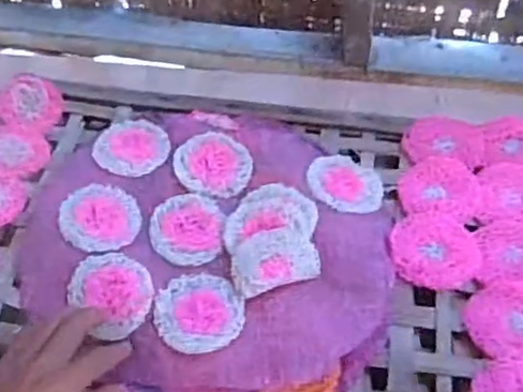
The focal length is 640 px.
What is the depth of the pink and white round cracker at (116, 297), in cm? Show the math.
Opposite edges: (111, 252), (111, 341)
True size ≈ 8.0 cm
Size in pixels = 341 - 252 = 89 px
Distance = focal length * true size / size in pixels = 640 * 8.0 / 89 = 57.5 cm
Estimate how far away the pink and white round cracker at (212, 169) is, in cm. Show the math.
Opposite edges: (172, 165), (253, 165)
True size ≈ 8.3 cm
Size in pixels = 253 - 172 = 81 px
Distance = focal length * true size / size in pixels = 640 * 8.3 / 81 = 65.6 cm
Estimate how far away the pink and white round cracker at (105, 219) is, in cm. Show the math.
Opposite edges: (57, 219), (142, 219)
True size ≈ 8.3 cm
Size in pixels = 142 - 57 = 85 px
Distance = focal length * true size / size in pixels = 640 * 8.3 / 85 = 62.5 cm
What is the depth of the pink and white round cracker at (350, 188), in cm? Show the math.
Opposite edges: (308, 169), (382, 205)
True size ≈ 8.4 cm
Size in pixels = sqrt((382 - 308)^2 + (205 - 169)^2) = 82 px
Distance = focal length * true size / size in pixels = 640 * 8.4 / 82 = 65.6 cm
